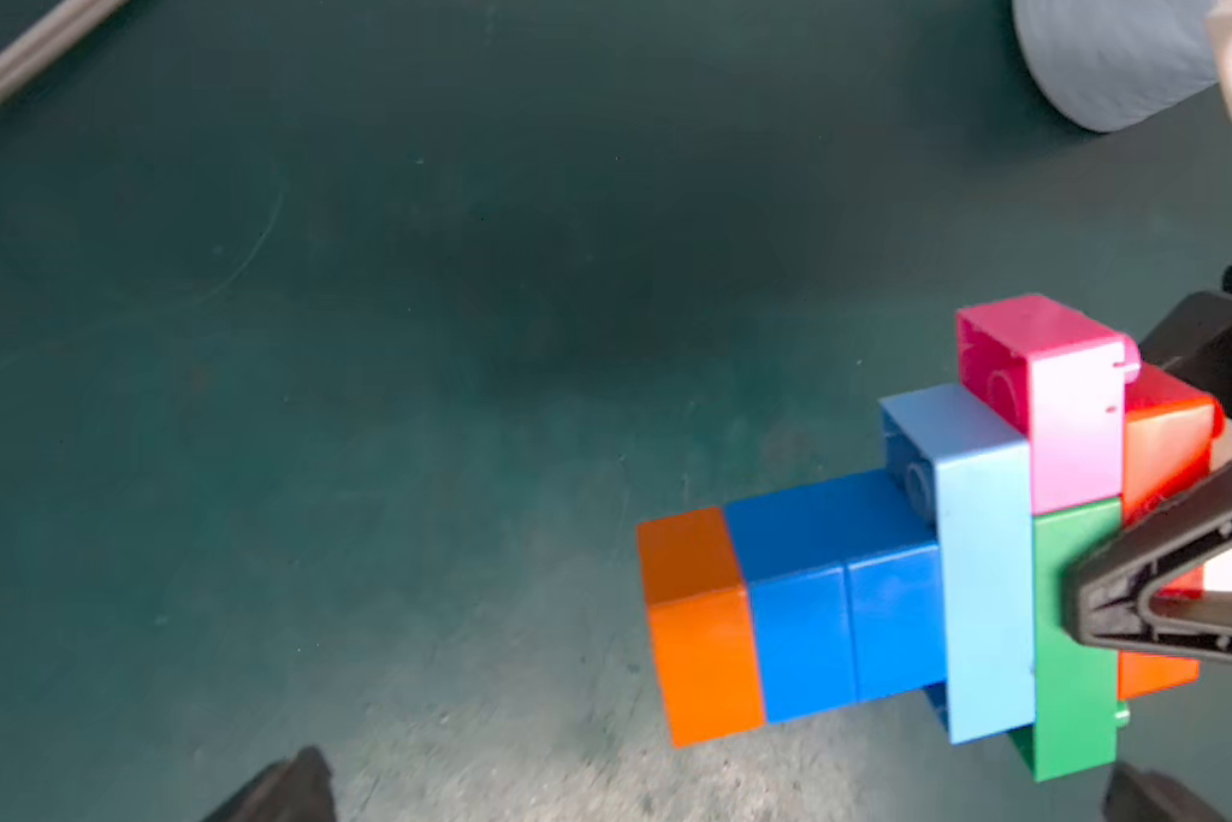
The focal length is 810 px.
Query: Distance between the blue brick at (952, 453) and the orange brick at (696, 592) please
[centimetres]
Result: 5.8 centimetres
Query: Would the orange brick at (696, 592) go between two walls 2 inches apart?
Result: yes
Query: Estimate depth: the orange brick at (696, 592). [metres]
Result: 0.161 metres
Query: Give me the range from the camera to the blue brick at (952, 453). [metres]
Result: 0.165 metres
